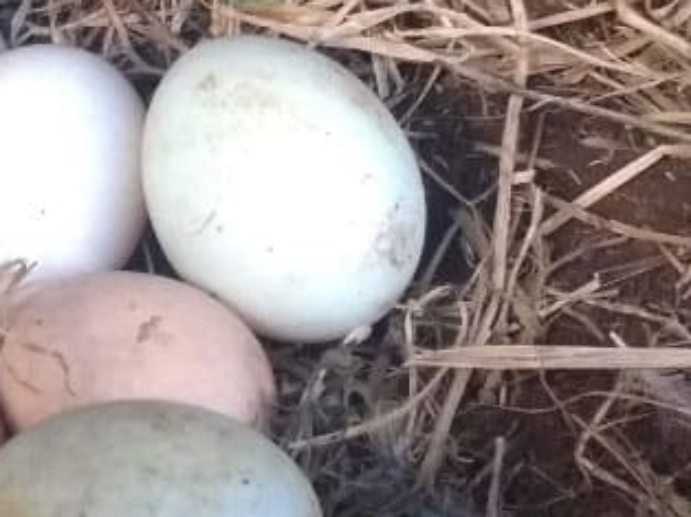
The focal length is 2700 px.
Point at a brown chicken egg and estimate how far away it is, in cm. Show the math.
Position in the image: (128, 350)
Edge pixels: (3, 346), (267, 357)
Size in the image = √((267 - 3)² + (357 - 346)²) = 264 px
Actual size ≈ 5.1 cm
Distance = focal length × actual size / size in the image = 2700 × 5.1 / 264 = 52.2 cm
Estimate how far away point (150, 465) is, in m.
0.480
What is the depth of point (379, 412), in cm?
54.0
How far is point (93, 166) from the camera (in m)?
0.550
